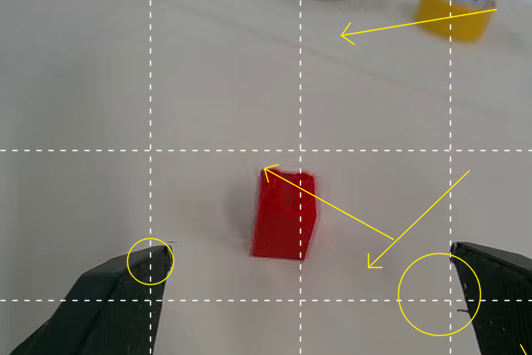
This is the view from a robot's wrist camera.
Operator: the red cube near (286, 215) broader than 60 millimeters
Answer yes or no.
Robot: No
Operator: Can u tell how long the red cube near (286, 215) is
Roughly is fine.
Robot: Roughly 46 millimeters
